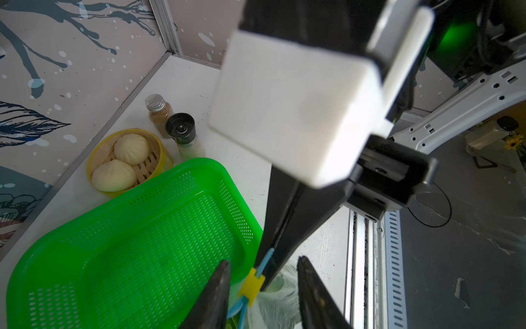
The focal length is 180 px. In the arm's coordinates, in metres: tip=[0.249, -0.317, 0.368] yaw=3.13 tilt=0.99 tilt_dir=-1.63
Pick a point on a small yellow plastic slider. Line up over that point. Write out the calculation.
Small yellow plastic slider: pixel (252, 285)
Spot straight below the gripper: (260, 266)
Gap right in the picture ≈ -0.004 m
Gap up in the picture ≈ -0.009 m
Picture right, in the arm's axes = (cos(yaw), sin(yaw)) = (cos(3.13), sin(3.13)) = (-1.000, 0.012)
Picture up, in the arm's axes = (-sin(yaw), cos(yaw)) = (-0.012, -1.000)
Move = gap right * picture right + gap up * picture up = -0.004 * (-1.000, 0.012) + (-0.009) * (-0.012, -1.000) = (0.004, 0.009) m
Goal = tip + move = (0.249, -0.317) + (0.004, 0.009) = (0.253, -0.308) m
Length of the move = sqrt(0.004^2 + 0.009^2) = 0.010 m
Already lined up (within 0.02 m)? 0.010 < 0.02, so yes
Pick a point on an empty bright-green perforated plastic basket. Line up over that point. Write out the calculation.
Empty bright-green perforated plastic basket: pixel (159, 233)
Spot straight below the gripper: (260, 266)
Gap right in the picture ≈ -0.208 m
Gap up in the picture ≈ 0.074 m
Picture right, in the arm's axes = (cos(yaw), sin(yaw)) = (cos(3.13), sin(3.13)) = (-1.000, 0.012)
Picture up, in the arm's axes = (-sin(yaw), cos(yaw)) = (-0.012, -1.000)
Move = gap right * picture right + gap up * picture up = -0.208 * (-1.000, 0.012) + 0.074 * (-0.012, -1.000) = (0.207, -0.076) m
Goal = tip + move = (0.249, -0.317) + (0.207, -0.076) = (0.456, -0.393) m
Length of the move = sqrt(0.207^2 + (-0.076)^2) = 0.221 m
Already lined up (within 0.02 m)? 0.221 >= 0.02, so no
